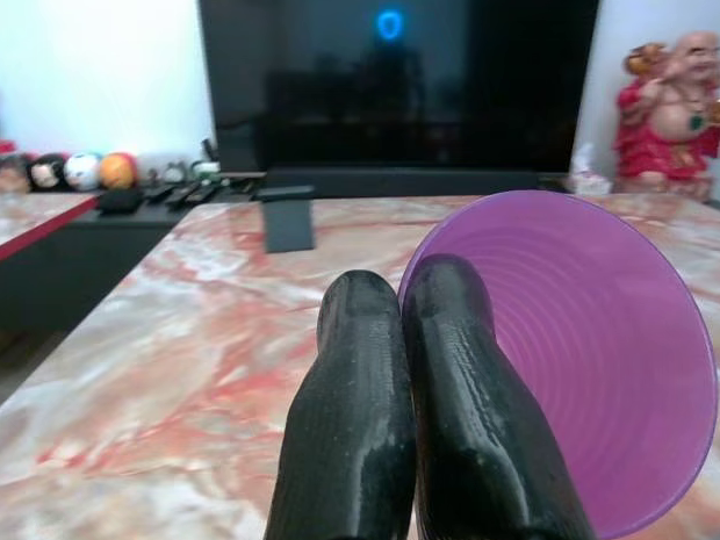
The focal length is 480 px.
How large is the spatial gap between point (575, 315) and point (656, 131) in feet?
4.516

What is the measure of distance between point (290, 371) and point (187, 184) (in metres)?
1.229

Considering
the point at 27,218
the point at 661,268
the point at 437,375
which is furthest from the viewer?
the point at 27,218

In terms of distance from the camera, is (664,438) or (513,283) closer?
(664,438)

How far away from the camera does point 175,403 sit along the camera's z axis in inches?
13.67

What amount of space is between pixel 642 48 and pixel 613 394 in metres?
1.465

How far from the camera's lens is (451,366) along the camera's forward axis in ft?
0.223

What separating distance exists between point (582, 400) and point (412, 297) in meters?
0.070

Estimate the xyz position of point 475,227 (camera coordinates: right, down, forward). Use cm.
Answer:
(3.0, -1.1, 12.3)

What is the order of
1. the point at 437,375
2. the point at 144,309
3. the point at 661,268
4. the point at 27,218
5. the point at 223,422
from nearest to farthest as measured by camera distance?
the point at 437,375, the point at 661,268, the point at 223,422, the point at 144,309, the point at 27,218

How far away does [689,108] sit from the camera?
1.206 m

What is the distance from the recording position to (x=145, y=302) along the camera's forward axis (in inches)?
19.38

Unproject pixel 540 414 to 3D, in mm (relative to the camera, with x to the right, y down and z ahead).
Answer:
(25, 20, 65)

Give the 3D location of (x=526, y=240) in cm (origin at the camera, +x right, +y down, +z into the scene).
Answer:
(4.6, -0.8, 13.0)

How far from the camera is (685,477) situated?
9.9 centimetres

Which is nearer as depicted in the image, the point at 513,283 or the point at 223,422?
the point at 513,283

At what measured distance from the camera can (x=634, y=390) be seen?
12.1 cm

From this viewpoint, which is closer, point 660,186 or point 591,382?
point 591,382

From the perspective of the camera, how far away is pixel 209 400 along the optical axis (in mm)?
349

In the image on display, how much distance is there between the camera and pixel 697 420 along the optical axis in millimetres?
105

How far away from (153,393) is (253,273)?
21.3cm

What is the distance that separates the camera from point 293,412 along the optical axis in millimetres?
68

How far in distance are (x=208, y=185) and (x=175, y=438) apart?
1242 mm
